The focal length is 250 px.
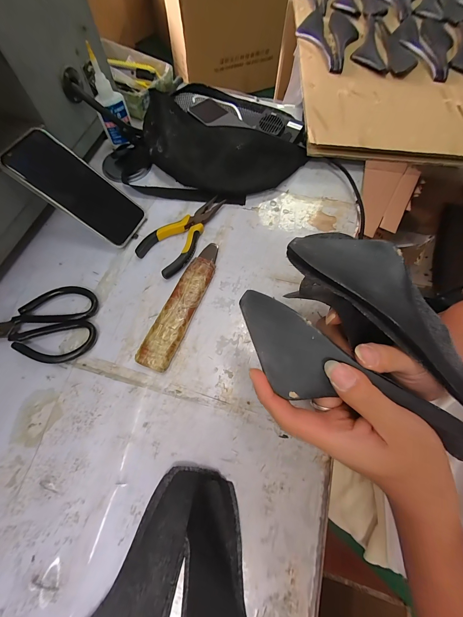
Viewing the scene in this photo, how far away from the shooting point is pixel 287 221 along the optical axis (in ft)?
1.321

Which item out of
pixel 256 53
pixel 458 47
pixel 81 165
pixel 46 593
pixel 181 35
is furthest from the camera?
pixel 256 53

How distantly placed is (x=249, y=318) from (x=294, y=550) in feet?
0.749

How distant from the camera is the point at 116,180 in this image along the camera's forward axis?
1.393 feet

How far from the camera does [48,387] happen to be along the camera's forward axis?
0.980ft

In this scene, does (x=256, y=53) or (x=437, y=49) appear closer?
(x=437, y=49)

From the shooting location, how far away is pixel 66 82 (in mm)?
358

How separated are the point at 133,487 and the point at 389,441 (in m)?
0.245

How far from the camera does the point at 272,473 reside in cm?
27.0

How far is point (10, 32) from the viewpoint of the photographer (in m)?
0.280

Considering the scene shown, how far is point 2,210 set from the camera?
0.327 metres

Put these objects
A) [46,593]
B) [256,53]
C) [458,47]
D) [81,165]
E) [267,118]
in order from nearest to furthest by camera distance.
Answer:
[46,593], [81,165], [267,118], [458,47], [256,53]

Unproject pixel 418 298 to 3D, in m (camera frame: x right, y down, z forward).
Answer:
(0.169, -0.009, 0.230)

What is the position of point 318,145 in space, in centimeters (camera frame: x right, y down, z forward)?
(14.2, -26.5, 41.3)

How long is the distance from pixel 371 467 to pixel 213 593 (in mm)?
183

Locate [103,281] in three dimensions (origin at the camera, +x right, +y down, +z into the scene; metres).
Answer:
(-0.179, -0.038, 0.355)

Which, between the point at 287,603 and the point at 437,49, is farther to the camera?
the point at 437,49

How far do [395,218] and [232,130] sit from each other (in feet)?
2.657

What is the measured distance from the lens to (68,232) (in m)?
0.380

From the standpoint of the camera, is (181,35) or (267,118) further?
(181,35)

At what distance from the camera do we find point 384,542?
1.232 feet

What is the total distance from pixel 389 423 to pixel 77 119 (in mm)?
551

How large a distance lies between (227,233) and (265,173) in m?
0.123
